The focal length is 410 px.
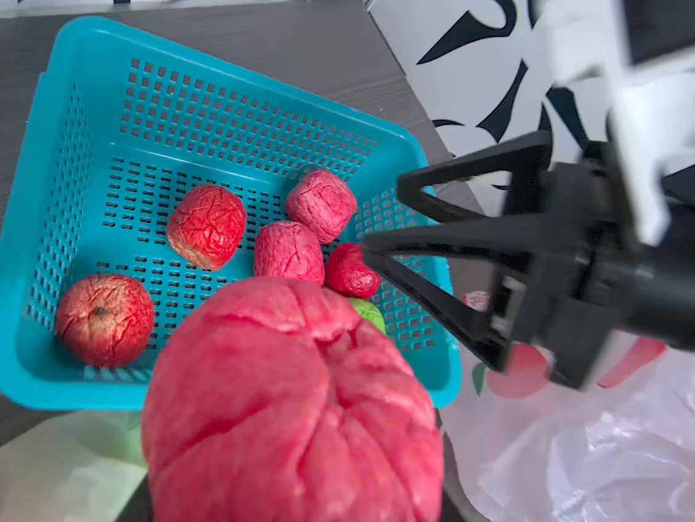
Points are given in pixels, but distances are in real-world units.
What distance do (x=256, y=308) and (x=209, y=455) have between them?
0.100 feet

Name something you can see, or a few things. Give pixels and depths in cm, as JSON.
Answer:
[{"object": "wrinkled red apple", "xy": [292, 461], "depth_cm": 6.6}, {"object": "teal basket", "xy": [28, 255], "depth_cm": 21.0}]

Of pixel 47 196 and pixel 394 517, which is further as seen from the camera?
pixel 47 196

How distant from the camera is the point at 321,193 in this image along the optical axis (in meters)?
0.419

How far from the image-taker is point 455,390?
372 millimetres

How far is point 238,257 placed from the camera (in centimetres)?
40.5

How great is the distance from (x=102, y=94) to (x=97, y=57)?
3.2 centimetres

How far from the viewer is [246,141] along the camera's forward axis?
40.5 cm

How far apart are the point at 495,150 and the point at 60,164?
27.2cm

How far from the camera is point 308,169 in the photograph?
456 millimetres

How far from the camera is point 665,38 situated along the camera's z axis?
0.468 feet

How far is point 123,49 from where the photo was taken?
29.4cm

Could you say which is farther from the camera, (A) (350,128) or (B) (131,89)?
(A) (350,128)

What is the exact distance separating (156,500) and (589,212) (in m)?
0.169

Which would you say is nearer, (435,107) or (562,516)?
(562,516)

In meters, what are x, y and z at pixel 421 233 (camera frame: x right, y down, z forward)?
(0.031, -0.011, 0.189)

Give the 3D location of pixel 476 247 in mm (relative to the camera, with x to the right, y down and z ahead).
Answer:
(51, -5, 181)

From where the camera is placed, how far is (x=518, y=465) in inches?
14.47
